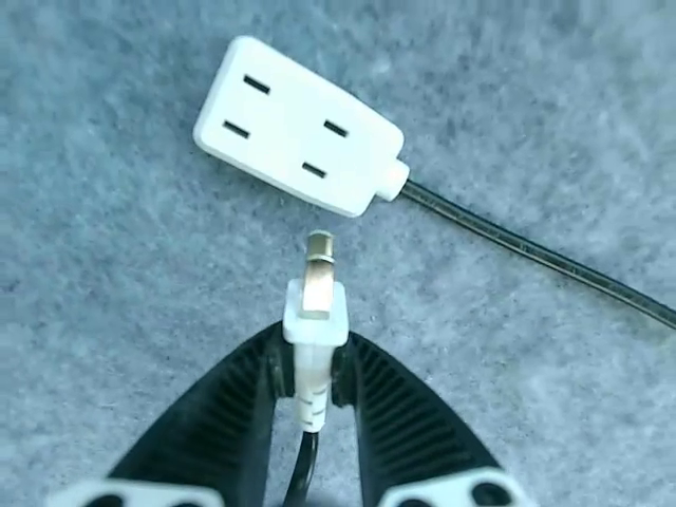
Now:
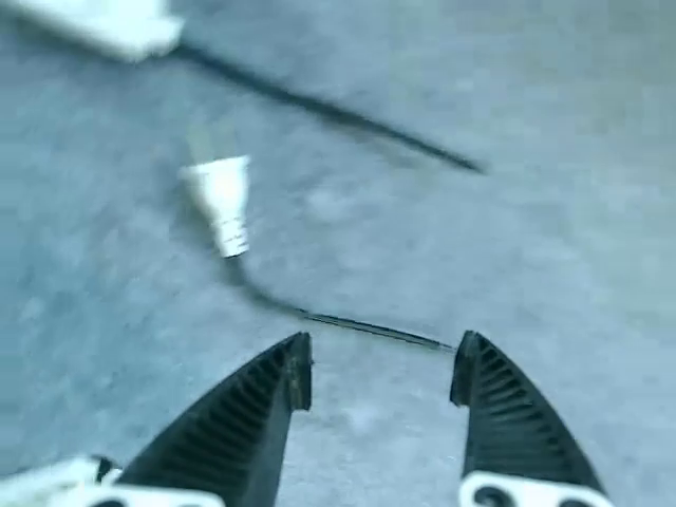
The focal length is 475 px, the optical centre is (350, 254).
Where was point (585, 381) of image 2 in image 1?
out of view
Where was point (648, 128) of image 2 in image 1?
out of view
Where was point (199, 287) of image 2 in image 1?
hidden
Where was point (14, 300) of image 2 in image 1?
hidden
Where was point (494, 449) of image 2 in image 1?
on the gripper
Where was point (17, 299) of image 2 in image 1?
hidden
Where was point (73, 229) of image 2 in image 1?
hidden
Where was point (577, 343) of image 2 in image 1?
out of view
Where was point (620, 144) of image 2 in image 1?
out of view
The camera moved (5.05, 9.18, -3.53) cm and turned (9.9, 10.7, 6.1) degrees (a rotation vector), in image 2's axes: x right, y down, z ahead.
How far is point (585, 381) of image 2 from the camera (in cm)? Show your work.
Match in image 1: out of view, so can't triangulate
Estimated depth ≈ 24.9 cm
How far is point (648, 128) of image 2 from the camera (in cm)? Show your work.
Match in image 1: out of view, so can't triangulate
Estimated depth ≈ 24.1 cm
